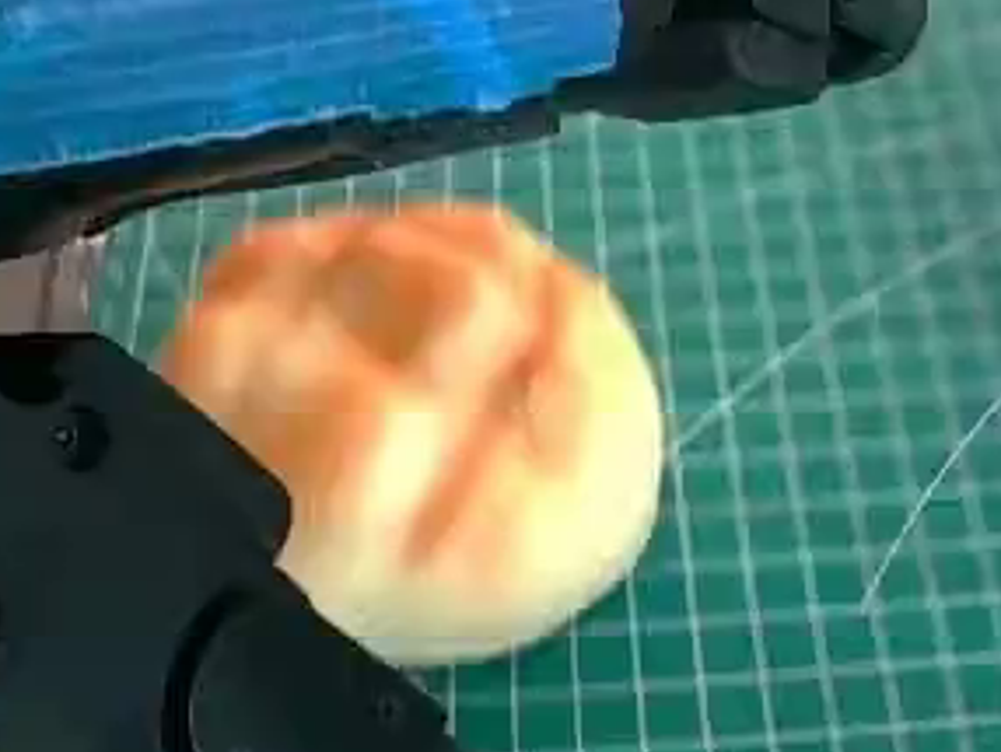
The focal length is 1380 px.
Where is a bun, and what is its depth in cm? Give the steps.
Position in the image: (421, 421)
Edge pixels: (316, 214), (563, 620)
Span in pixels = sqrt((563 - 316)**2 + (620 - 214)**2) = 475 px
True span ~ 7.3 cm
Distance from the camera = focal length * true span / span in pixels = 1380 * 7.3 / 475 = 21.2 cm
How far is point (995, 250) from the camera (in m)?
0.271
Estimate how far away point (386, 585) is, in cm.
19.2
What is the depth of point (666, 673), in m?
0.222
